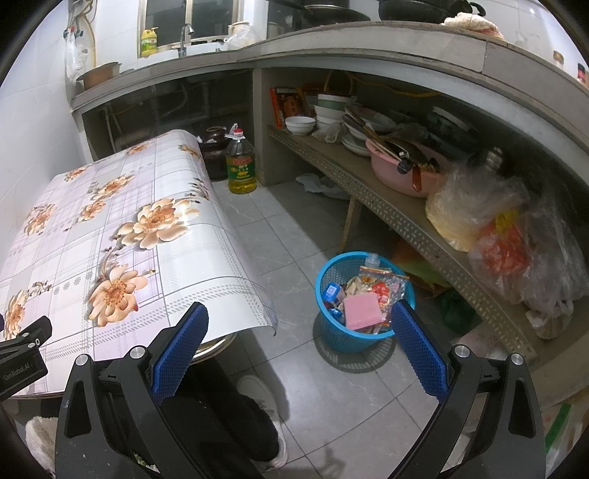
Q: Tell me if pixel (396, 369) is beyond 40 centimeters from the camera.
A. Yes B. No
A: A
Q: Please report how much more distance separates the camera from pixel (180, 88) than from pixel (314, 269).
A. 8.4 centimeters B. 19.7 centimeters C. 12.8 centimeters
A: B
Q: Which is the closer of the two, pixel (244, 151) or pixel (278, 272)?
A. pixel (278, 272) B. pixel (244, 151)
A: A
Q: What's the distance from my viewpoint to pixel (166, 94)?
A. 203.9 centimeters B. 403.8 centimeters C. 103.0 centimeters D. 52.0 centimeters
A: C
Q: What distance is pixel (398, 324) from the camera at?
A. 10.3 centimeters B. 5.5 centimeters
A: A
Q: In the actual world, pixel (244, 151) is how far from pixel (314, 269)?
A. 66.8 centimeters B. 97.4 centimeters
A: A
